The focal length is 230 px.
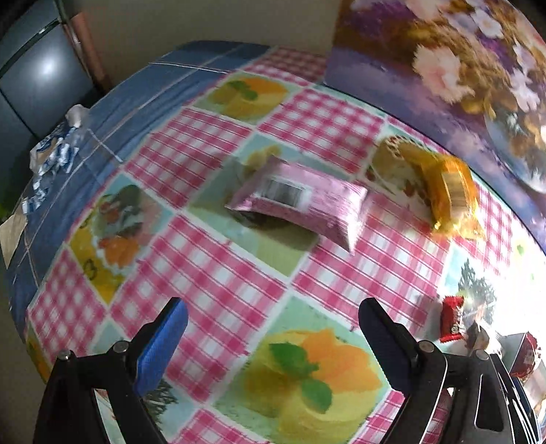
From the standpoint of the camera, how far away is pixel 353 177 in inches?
8.26

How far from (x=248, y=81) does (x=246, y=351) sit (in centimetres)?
34.5

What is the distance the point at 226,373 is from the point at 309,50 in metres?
0.503

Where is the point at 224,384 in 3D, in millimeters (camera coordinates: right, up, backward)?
(-38, -122, -136)

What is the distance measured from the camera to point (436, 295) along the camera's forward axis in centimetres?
15.7

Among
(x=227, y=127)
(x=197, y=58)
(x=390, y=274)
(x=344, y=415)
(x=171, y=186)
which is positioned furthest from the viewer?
(x=197, y=58)

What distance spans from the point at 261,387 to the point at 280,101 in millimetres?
314

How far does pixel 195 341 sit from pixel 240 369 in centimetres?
4.1

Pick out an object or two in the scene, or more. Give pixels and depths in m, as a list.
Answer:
- pink foil snack pack (302, 202): 0.163 m
- checked tablecloth (214, 272): 0.175 m

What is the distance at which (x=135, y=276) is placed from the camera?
0.175 metres

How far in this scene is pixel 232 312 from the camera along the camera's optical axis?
0.527 feet

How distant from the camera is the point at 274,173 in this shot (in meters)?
0.173

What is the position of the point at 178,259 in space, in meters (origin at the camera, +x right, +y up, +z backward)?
(-0.082, -0.032, -0.180)

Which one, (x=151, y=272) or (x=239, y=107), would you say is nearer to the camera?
(x=151, y=272)

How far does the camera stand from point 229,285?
0.558ft

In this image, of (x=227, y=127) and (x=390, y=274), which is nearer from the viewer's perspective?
(x=390, y=274)

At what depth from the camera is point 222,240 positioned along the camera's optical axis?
0.614 feet

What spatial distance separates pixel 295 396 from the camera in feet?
0.427
